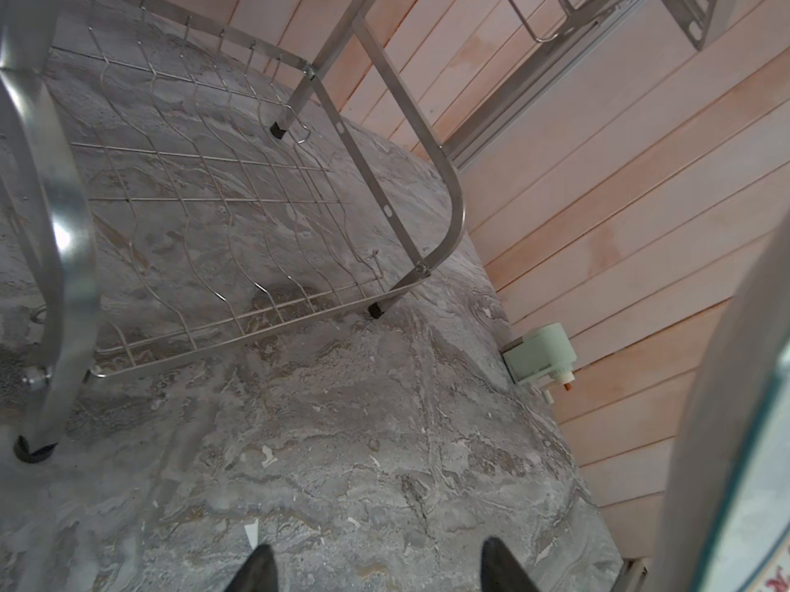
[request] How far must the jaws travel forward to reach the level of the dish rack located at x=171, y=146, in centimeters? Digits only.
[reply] 33.2
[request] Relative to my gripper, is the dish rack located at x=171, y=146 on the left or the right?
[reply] left
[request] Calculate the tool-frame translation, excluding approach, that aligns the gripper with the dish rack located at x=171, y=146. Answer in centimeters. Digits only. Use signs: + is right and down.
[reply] (-17.7, -5.9)
